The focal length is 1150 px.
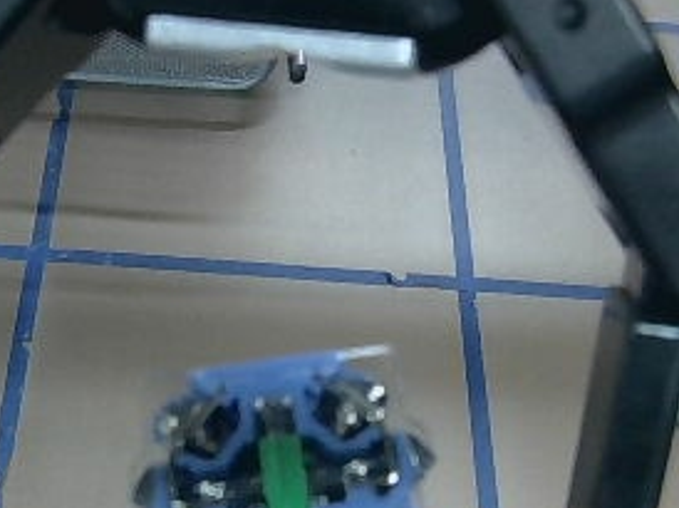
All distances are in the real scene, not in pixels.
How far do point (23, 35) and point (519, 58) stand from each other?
5.5 cm

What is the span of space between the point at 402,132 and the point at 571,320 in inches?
6.44

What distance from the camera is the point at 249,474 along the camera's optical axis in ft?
0.45

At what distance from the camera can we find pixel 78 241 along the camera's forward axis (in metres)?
0.64

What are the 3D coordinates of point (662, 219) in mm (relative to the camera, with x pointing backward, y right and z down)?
(-127, 34, -3)

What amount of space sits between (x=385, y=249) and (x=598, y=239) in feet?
0.42

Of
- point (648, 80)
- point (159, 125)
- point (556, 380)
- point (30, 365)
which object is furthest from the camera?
point (159, 125)

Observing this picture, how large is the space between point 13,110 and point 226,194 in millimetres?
529

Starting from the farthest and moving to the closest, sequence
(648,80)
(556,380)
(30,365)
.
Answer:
(556,380) → (30,365) → (648,80)

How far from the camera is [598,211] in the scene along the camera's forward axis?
2.306 ft

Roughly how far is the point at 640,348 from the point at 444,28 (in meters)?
0.04

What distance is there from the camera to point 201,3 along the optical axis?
132mm

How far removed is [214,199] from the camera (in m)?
0.67

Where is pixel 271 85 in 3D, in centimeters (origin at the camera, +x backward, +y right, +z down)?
(-73.7, -4.3, -10.5)

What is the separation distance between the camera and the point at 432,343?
2.040ft

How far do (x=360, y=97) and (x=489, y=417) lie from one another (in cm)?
24.1

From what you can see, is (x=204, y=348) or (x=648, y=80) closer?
(x=648, y=80)

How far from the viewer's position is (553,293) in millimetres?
657

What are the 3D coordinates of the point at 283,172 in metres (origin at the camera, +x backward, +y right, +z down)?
(-0.690, -0.033, -0.048)

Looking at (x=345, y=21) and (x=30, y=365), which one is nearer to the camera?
(x=345, y=21)

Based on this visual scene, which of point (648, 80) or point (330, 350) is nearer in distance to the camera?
point (648, 80)

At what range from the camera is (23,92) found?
0.469ft

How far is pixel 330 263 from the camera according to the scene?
649mm
